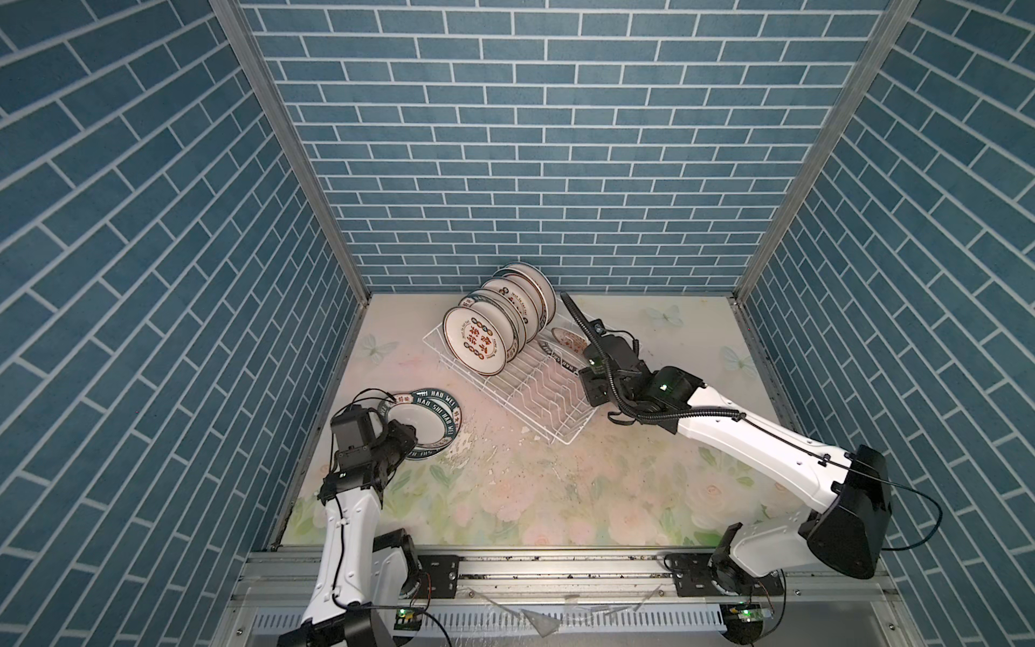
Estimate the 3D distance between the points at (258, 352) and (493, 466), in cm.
53.8
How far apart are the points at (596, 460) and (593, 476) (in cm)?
3.9
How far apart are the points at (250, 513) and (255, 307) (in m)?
0.405
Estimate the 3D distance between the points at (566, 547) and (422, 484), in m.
0.332
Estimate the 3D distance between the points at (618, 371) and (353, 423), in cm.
42.6
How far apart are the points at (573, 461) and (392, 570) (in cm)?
43.4
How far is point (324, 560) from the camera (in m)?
0.474
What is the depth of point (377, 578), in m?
0.569
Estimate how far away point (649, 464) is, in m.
0.899
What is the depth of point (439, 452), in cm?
88.3
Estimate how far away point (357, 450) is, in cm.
63.6
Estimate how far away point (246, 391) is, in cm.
77.0
